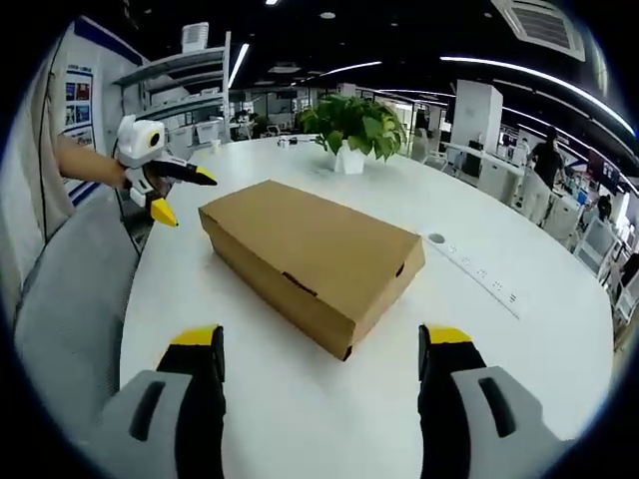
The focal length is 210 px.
**In this picture, how far from the camera is the spot at [327, 179]?**
68.4 cm

**Work out which of the spot at [453, 138] and the spot at [382, 203] is closer to the camera.**
The spot at [382, 203]

**Work out how far the spot at [327, 179] is from the spot at [354, 202].**
19.2 cm

**Can you tell if the spot at [450, 296] is more than 10 cm away from the camera?**
Yes

**Estimate the true distance between the spot at [453, 138] and the spot at [472, 88].**
157.4 cm

**Is the spot at [354, 202] at a shallower depth than the spot at [346, 364]?**
No

**How much distance separates the camera from the spot at [472, 88]?**
317.1 cm

